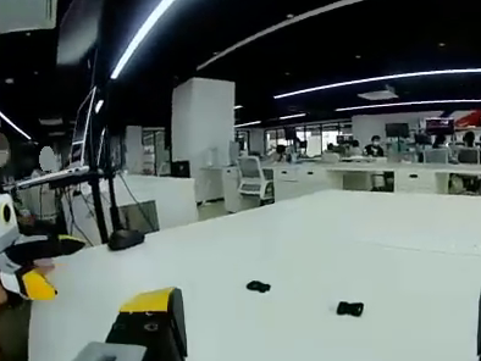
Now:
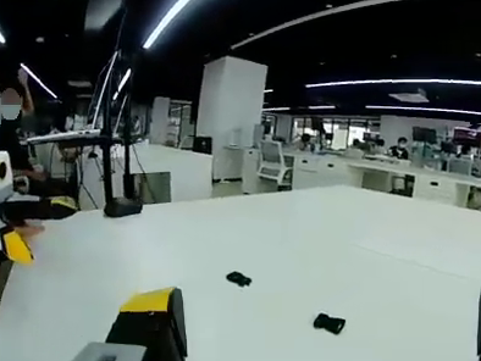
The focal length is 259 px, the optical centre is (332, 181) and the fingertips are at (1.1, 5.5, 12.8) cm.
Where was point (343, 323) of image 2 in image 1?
[362, 307]
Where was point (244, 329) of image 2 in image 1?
[276, 327]
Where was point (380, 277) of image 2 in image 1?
[384, 265]
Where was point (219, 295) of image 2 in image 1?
[244, 304]
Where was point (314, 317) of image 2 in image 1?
[336, 306]
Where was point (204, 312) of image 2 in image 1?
[235, 320]
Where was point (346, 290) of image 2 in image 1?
[357, 279]
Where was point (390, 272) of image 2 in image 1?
[392, 260]
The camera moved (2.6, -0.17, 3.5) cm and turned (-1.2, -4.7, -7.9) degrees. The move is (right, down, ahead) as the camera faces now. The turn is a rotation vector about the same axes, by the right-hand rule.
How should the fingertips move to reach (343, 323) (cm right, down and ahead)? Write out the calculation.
In image 1: (362, 307)
Lens distortion: noticeable, but triangulation still works here
With the camera's turn undone = (362, 307) rotated by (1.2, 4.7, 7.9) degrees = (366, 306)
Parallax in x = 366 - 343 = 23 px
Pixels from centre = 366 - 332 = 34 px
Depth = (focal length * move right - pixels from centre * move ahead) / parallax = (259 * 2.6 - 34 * 3.5) / 23 = (673.4 - 119) / 23 = 554.4 / 23 = 24.1 cm
Right of the camera ≈ 1.2 cm
Down from the camera ≈ 14.9 cm
Offset = (right, down, depth) - fingertips = (1.2, 14.9, 24.1) - (1.1, 5.5, 12.8) = (0.1, 9.4, 11.3) cm
Between the fingers? no
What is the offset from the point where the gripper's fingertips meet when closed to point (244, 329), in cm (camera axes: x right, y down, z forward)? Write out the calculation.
In image 1: (276, 327)
Lens distortion: too large to triangulate
Estimated depth ≈ 20.9 cm
Right of the camera ≈ -8.5 cm
Down from the camera ≈ 14.3 cm
Offset = (right, down, depth) - fingertips = (-8.5, 14.3, 20.9) - (1.1, 5.5, 12.8) = (-9.6, 8.8, 8.1) cm
Between the fingers? no
